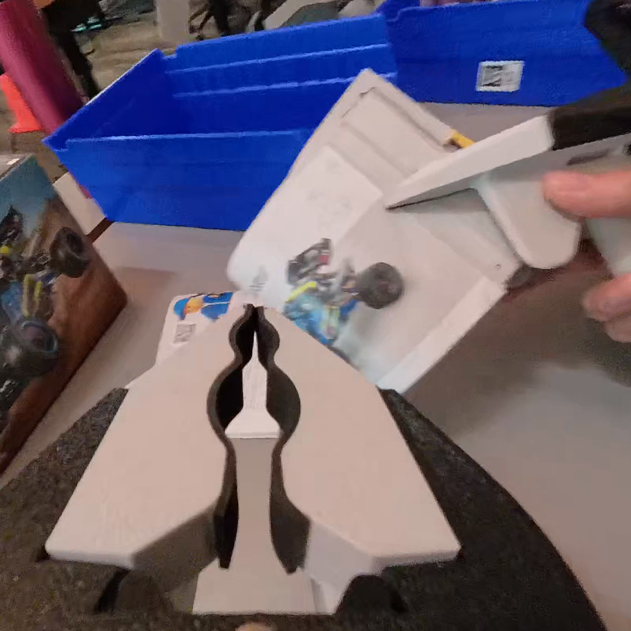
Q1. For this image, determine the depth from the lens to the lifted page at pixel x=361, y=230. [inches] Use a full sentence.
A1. The z-distance from the camera to the lifted page at pixel x=361, y=230 is 8.1 in.

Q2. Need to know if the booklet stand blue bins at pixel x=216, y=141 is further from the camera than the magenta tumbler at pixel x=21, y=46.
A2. No

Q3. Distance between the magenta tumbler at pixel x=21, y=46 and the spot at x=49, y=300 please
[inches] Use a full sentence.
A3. The real-world distance between the magenta tumbler at pixel x=21, y=46 and the spot at x=49, y=300 is approximately 11.9 in.

